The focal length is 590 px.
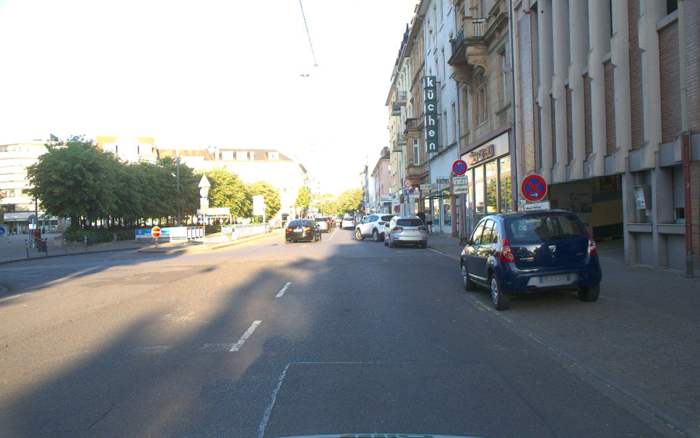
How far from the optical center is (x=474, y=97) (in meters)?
29.1

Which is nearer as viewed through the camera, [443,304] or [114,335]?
[114,335]

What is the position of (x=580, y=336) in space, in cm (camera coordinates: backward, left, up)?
(-739, -283, -145)

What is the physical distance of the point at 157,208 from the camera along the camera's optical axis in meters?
59.6

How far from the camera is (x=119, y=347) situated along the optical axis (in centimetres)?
730

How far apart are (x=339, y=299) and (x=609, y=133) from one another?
8718mm

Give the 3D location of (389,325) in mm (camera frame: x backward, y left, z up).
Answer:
(-8390, -482, -1491)

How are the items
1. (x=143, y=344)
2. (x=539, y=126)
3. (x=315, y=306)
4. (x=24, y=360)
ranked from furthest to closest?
1. (x=539, y=126)
2. (x=315, y=306)
3. (x=143, y=344)
4. (x=24, y=360)

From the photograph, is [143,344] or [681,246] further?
[681,246]

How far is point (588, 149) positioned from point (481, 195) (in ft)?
45.3

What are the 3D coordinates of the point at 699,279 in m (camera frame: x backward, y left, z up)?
(-10.70, -6.24, -1.11)

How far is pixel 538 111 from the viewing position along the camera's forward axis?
66.5ft

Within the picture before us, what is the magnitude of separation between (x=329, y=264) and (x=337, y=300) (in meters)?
8.12

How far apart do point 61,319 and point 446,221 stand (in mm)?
33976

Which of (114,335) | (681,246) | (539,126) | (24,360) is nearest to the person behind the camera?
(24,360)

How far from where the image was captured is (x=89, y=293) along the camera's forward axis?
45.6 feet

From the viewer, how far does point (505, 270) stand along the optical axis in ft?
30.4

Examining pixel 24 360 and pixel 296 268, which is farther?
pixel 296 268

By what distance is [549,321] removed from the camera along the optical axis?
27.3 ft

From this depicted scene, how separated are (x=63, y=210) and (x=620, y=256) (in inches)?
1471

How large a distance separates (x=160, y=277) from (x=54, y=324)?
24.0 feet

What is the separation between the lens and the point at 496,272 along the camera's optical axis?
32.9 ft

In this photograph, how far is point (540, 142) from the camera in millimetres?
20264
